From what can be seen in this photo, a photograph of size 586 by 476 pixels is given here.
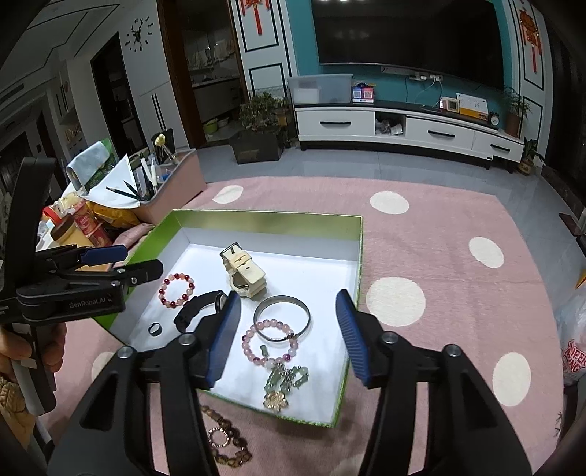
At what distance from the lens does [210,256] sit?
330mm

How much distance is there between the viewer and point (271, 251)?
311mm

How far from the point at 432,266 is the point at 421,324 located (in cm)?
9.1

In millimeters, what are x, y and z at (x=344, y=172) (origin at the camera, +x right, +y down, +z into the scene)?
(359, -434, 1418)

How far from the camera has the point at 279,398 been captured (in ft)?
0.53

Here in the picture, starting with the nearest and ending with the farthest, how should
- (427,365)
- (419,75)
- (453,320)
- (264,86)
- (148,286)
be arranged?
1. (427,365)
2. (453,320)
3. (148,286)
4. (419,75)
5. (264,86)

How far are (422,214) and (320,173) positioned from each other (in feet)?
3.86

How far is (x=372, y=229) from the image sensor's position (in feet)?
1.07

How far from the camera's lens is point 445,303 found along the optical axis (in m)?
0.21

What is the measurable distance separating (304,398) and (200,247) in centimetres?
27.4

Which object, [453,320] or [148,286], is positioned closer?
[453,320]

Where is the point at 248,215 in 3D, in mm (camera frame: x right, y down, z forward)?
(-52, -29, 279)

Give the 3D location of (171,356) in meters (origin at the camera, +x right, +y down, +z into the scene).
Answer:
(-0.041, 0.041, 0.062)

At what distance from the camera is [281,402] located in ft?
0.52

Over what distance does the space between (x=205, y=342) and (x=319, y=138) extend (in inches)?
70.62

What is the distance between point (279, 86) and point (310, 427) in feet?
7.06

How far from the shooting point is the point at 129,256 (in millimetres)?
361

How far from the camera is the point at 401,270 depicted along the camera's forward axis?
0.26 meters

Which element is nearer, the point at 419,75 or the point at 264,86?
the point at 419,75

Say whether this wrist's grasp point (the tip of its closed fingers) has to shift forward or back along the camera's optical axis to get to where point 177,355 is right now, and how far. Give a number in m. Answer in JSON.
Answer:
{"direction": "back", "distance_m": 0.065}

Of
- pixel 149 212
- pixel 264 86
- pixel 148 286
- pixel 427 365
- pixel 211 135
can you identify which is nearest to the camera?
pixel 427 365

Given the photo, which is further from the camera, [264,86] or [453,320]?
[264,86]

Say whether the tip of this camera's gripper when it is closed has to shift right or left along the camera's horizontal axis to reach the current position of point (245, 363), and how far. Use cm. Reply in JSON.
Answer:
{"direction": "left", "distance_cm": 4.7}

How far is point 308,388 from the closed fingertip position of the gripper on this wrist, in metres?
0.12

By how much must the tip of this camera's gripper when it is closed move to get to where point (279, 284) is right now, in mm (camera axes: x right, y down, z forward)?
(-14, 21, 147)

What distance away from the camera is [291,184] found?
45.4cm

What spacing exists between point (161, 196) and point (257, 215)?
0.26 m
